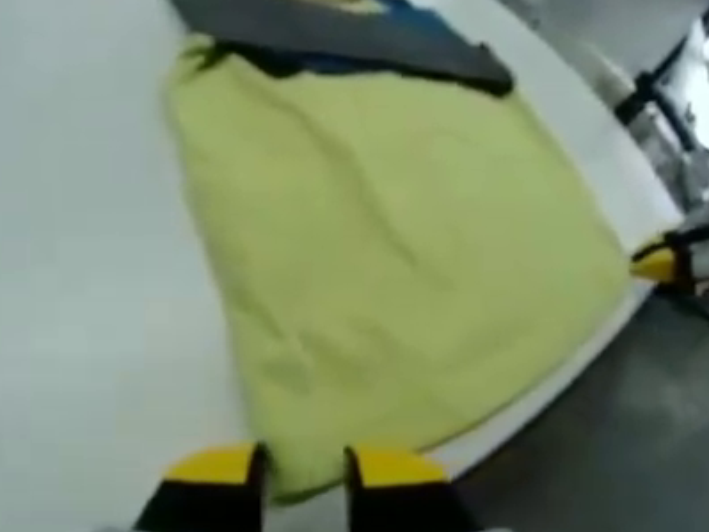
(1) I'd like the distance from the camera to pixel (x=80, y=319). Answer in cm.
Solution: About 11.0 centimeters.
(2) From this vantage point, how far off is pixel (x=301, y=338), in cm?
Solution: About 14.0 centimeters.
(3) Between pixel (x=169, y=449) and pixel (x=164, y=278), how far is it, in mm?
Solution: About 65 millimeters.
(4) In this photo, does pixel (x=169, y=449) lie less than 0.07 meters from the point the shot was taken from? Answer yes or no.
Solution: No.
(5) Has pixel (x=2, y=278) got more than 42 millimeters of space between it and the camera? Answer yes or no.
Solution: Yes.
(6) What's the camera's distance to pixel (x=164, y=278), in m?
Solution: About 0.132 meters.
